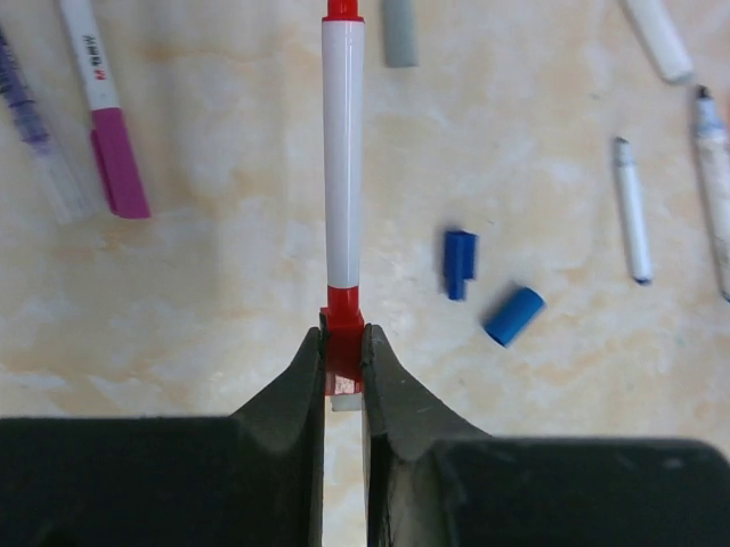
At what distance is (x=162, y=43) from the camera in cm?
18.6

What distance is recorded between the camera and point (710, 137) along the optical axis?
0.276 meters

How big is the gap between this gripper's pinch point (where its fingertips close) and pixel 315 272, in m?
0.081

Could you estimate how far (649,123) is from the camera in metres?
0.273

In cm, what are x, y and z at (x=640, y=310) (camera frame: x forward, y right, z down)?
(30.0, 16.5, 2.2)

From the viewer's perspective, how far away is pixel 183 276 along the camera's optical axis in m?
0.206

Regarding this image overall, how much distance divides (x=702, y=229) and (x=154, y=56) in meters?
0.314

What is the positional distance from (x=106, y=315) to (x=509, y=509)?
8.01 inches

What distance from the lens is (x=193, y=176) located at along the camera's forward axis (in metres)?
0.199

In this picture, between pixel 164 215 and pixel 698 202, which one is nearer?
pixel 164 215

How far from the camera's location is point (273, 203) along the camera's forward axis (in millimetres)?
213

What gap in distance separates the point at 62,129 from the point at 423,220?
6.15 inches

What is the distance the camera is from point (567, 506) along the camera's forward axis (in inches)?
1.23

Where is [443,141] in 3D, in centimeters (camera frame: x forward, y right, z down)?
(23.4, 3.7, -6.2)

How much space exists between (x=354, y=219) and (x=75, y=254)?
12.7 centimetres

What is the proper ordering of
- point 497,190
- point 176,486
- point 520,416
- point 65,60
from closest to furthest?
point 176,486 < point 65,60 < point 497,190 < point 520,416

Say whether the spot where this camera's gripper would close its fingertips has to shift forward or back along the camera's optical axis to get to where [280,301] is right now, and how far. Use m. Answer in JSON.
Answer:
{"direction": "forward", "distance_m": 0.074}

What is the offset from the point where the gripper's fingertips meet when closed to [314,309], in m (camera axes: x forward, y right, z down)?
(0.080, -0.019, -0.003)

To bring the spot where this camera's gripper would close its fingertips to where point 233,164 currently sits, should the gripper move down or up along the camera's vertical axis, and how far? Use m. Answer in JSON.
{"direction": "up", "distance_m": 0.065}

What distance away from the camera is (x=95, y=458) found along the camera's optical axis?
0.106 ft

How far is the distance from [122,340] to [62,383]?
3.0 centimetres

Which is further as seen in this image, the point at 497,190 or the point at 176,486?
the point at 497,190

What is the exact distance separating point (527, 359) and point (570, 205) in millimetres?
87

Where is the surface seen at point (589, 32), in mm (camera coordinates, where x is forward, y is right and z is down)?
(249, 112, -121)

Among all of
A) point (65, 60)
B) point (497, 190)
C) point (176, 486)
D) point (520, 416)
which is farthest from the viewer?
point (520, 416)

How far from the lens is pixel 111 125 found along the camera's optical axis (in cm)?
17.7

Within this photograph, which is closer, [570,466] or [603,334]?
[570,466]
